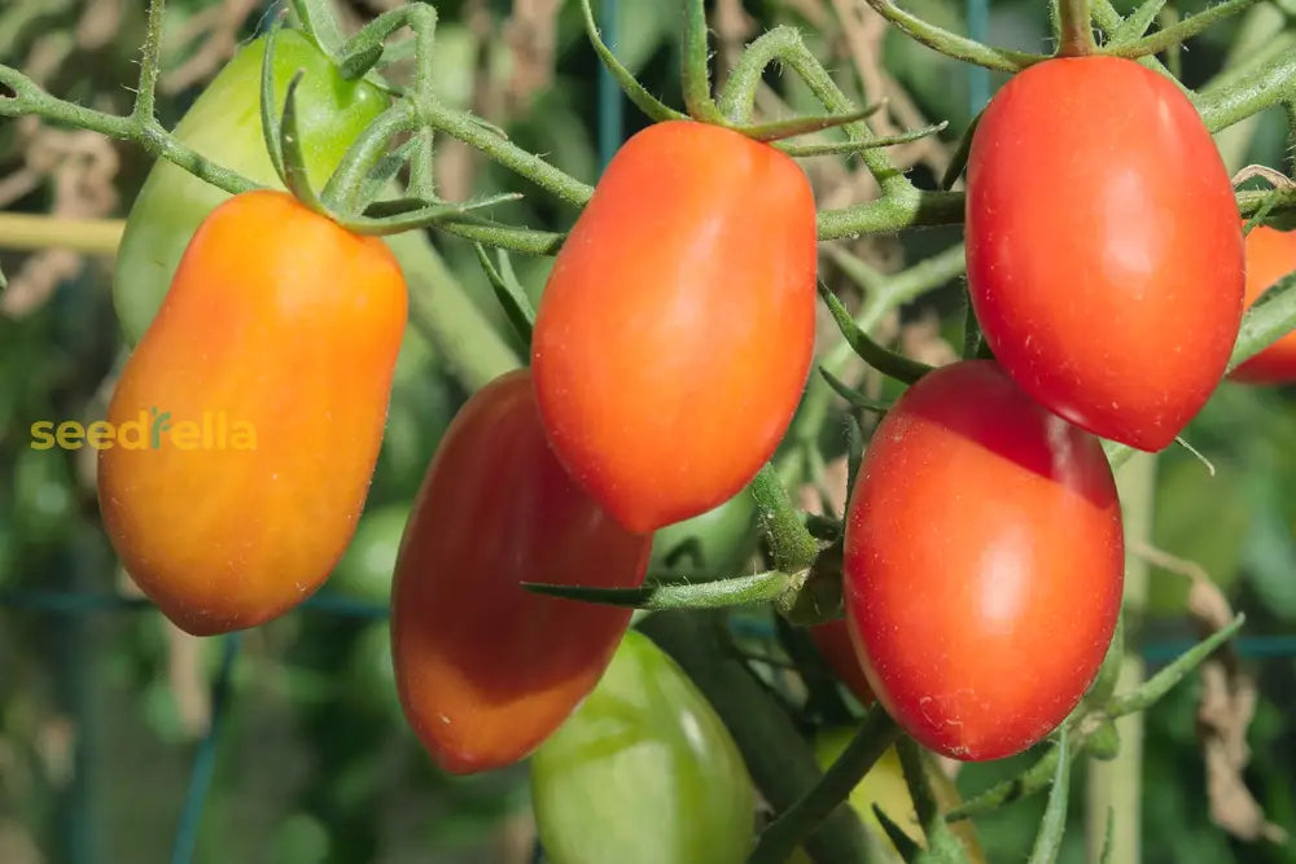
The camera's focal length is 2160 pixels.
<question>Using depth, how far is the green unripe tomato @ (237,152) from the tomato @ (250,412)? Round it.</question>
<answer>Around 7 cm.</answer>
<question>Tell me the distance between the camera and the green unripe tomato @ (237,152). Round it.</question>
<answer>Around 33 cm.</answer>
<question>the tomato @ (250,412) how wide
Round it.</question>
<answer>Around 3 cm.</answer>
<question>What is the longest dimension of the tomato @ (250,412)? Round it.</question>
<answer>Around 5 cm.</answer>
